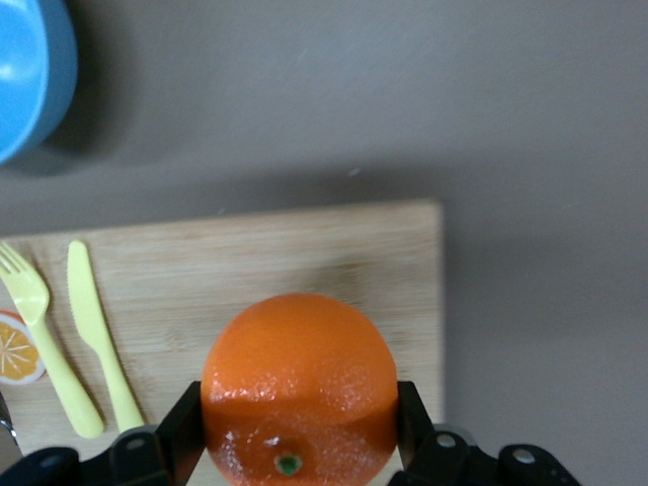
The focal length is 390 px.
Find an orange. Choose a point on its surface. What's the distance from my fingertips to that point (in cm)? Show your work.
Where the fingertips would meet: at (302, 395), depth ≈ 16.4 cm
Orange: at (300, 392), depth ≈ 12.2 cm
Forward = object depth − fingertip depth = 12.2 − 16.4 = -4.2 cm
Right of the fingertips ≈ 0.2 cm
Down from the fingertips ≈ -1.7 cm
Total distance = √(forward² + right² + down²) = √((-4.2)² + 0.2² + (-1.7)²) = 4.5 cm
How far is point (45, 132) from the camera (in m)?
0.20
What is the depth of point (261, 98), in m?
0.23
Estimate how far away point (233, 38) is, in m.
0.22
